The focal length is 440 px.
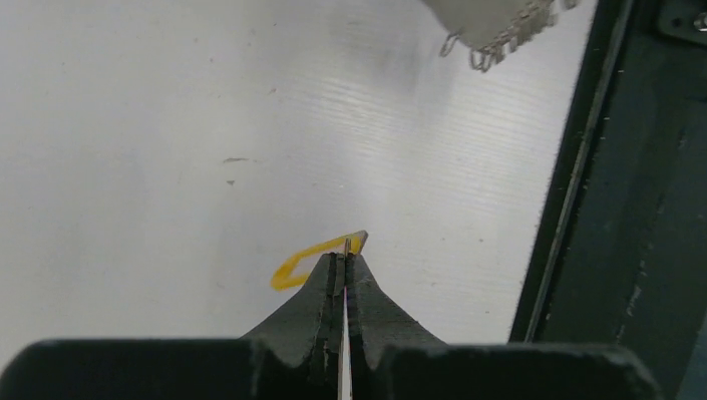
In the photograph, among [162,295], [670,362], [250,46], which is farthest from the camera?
[670,362]

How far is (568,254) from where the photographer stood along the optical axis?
0.34 metres

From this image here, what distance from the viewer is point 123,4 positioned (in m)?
0.30

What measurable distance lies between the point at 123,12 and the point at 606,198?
37.4 centimetres

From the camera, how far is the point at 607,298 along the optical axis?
0.34m

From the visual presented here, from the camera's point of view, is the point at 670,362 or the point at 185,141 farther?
the point at 670,362

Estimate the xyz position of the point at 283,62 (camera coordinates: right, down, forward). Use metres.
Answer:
(-0.049, -0.096, 0.306)

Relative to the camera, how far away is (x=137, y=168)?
1.023 ft

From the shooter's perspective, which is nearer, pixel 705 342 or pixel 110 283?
pixel 110 283

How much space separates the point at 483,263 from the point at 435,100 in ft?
0.42

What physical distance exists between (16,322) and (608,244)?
45.9cm

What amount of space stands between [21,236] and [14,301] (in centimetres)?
5.2

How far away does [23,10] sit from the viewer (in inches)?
11.55

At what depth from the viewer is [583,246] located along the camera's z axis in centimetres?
33.6

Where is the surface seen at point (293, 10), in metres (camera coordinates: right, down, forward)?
(-0.041, -0.130, 0.302)

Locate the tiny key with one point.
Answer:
(306,263)

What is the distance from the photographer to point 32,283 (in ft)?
1.05

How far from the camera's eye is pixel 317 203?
32.1 centimetres
